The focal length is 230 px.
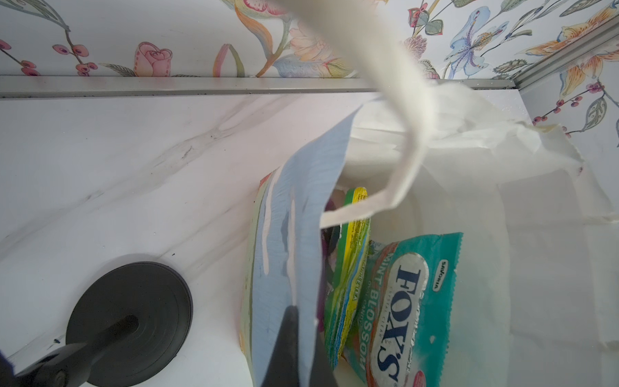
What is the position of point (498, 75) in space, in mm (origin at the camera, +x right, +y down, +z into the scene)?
(527, -308, 667)

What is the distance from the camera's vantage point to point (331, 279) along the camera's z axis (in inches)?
7.43

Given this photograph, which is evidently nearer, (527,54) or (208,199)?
(208,199)

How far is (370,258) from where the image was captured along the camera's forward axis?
8.61 inches

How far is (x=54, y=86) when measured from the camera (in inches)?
11.10

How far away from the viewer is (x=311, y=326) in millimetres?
76

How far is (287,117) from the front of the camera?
0.38m

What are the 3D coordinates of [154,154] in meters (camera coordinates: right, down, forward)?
(-0.205, -0.048, 0.293)

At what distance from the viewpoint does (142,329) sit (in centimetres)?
24.0

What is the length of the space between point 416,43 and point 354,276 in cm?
45.9

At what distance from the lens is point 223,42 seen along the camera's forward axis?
32.2 cm

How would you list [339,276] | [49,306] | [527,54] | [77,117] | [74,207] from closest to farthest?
[339,276] → [49,306] → [74,207] → [77,117] → [527,54]

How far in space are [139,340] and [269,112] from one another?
31.9cm

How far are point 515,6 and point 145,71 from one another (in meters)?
0.65

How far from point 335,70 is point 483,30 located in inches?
12.62

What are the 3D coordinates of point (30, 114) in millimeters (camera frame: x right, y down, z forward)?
(-331, -87, 255)

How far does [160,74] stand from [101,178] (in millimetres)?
170

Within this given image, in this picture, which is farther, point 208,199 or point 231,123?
point 231,123

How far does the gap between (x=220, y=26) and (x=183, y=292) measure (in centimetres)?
32.0

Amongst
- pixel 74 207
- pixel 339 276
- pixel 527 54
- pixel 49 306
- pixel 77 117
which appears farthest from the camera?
pixel 527 54

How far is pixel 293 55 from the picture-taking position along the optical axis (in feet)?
1.25

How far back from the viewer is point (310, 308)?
0.08m
